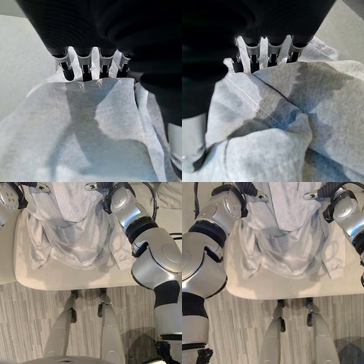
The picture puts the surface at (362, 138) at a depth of 0.082 m.
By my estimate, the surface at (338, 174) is 0.080 m from the camera.
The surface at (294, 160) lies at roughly 0.071 m from the camera.
